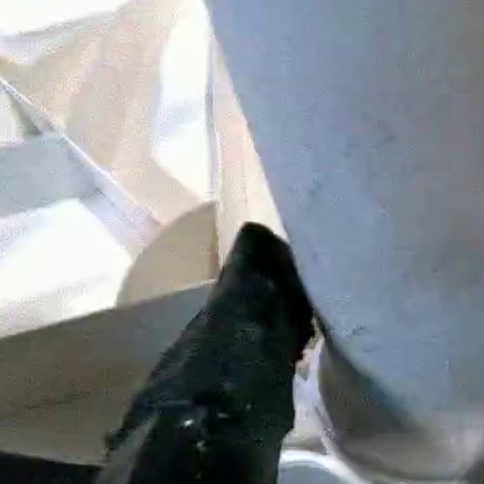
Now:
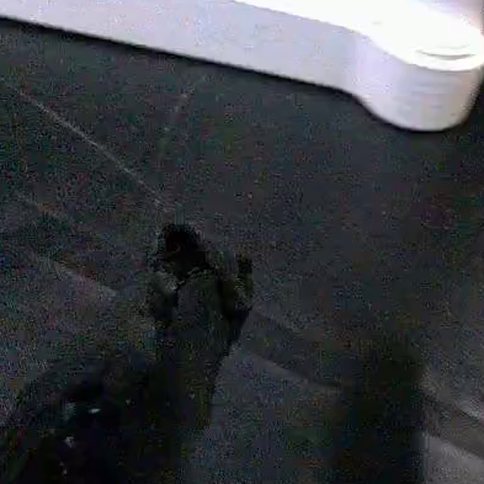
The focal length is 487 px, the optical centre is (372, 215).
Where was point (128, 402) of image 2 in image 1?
on the gripper
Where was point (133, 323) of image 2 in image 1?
on the gripper
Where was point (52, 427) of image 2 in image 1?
on the gripper
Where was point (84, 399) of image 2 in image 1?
on the gripper
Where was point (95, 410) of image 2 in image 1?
on the gripper
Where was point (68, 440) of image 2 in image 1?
on the gripper
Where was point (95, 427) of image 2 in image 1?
on the gripper
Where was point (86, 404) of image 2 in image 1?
on the gripper
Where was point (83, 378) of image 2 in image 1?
on the gripper
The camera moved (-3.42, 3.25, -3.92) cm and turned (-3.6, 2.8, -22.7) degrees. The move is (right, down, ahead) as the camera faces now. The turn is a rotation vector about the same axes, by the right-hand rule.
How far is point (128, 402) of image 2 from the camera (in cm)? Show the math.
Same point in image 1: it moves with the camera, so can't triangulate
Depth ≈ 5.8 cm
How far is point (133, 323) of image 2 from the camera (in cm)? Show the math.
Same point in image 1: it moves with the camera, so can't triangulate
Depth ≈ 6.5 cm
